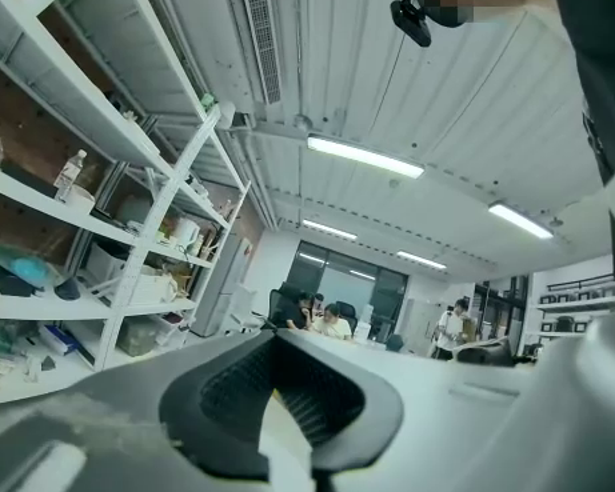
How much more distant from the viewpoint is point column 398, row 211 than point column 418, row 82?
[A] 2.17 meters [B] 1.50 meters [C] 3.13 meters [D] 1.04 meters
A
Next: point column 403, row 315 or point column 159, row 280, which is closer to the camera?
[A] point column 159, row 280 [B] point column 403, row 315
A
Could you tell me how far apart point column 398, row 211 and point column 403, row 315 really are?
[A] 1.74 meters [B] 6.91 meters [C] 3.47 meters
C
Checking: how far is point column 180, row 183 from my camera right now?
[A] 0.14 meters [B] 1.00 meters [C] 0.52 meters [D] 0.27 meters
B
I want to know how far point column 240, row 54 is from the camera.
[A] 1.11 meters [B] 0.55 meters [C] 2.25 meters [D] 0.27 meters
A
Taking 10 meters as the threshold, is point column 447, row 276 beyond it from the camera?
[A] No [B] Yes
A
